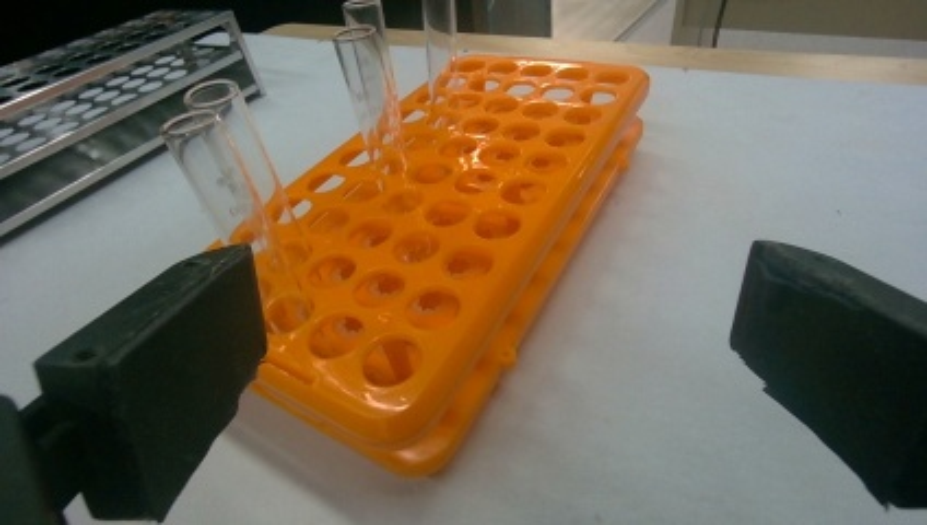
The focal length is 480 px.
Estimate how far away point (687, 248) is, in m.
0.226
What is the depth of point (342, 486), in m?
0.164
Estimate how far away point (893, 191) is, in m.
0.230
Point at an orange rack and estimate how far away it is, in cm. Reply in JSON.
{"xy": [442, 241], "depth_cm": 17.7}
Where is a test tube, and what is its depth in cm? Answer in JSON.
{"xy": [195, 132], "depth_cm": 12.6}
